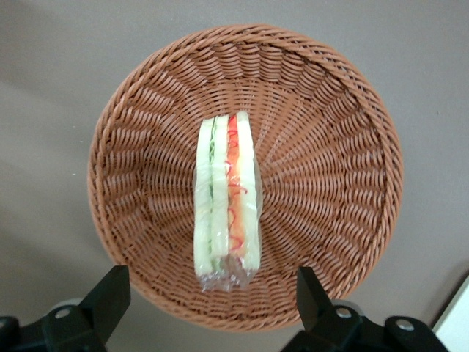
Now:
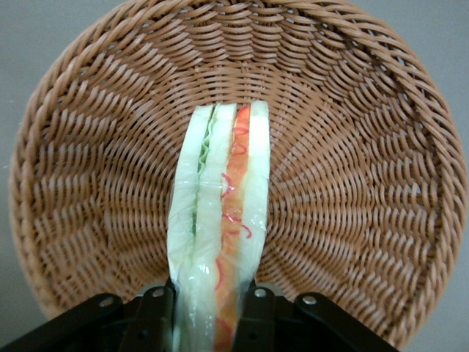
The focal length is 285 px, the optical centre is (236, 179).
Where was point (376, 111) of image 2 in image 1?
[334, 103]
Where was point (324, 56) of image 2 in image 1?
[291, 70]
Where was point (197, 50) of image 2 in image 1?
[203, 75]
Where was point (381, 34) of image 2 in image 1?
[327, 52]
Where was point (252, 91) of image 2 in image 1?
[245, 99]
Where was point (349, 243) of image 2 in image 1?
[330, 202]
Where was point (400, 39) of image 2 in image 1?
[340, 54]
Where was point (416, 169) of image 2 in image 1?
[366, 141]
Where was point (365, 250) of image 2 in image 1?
[342, 206]
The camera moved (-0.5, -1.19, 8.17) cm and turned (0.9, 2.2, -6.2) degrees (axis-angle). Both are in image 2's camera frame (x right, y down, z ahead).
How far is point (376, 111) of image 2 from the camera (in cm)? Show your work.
Match in image 1: (334, 103)
Lens distortion: small
With the camera's turn undone = (334, 103) rotated by (-0.9, -2.2, 6.2) degrees = (329, 119)
Parallax in x = 329 - 376 = -47 px
Pixels from centre = 329 - 236 = 93 px
Depth = (focal length × move right - pixels from centre × move ahead) / parallax = (285 × (-0.5) - 93 × 8.17) / (-47) = (-142.5 - 759.81) / (-47) = -902.31 / (-47) = 19.2 cm
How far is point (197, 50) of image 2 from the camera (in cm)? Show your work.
Match in image 1: (203, 75)
Lens distortion: small
With the camera's turn undone = (203, 75) rotated by (-0.9, -2.2, 6.2) degrees = (203, 76)
Parallax in y = 76 - 50 = 26 px
Pixels from centre = 76 - 179 = -103 px
Depth = (focal length × move down - pixels from centre × move ahead) / parallax = (285 × (-1.19) - (-103) × 8.17) / 26 = (-339.15 - (-841.51)) / 26 = 502.36 / 26 = 19.3 cm
